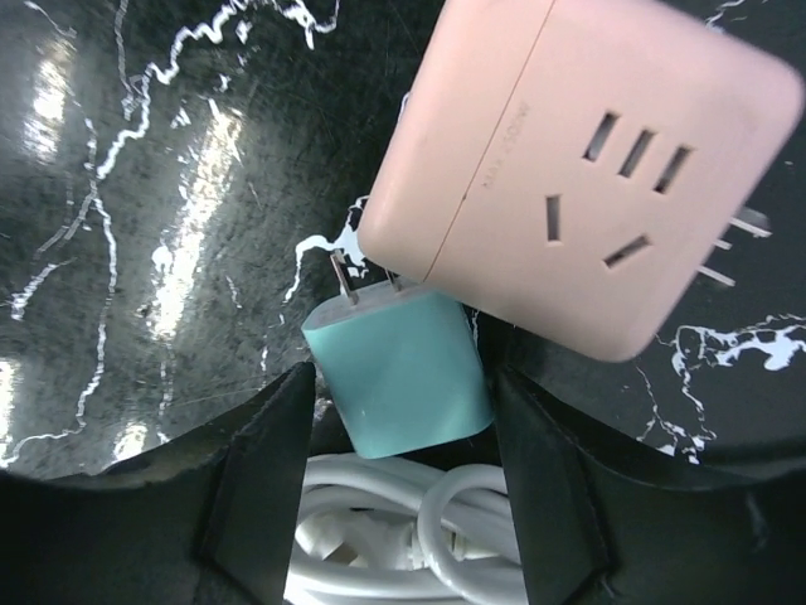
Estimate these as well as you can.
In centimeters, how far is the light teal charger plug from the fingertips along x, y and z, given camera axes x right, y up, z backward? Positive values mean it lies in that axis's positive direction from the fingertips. (-0.2, 0.9, 2.3)
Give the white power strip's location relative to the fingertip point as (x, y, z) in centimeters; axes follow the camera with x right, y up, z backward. (-0.2, -5.2, -0.9)
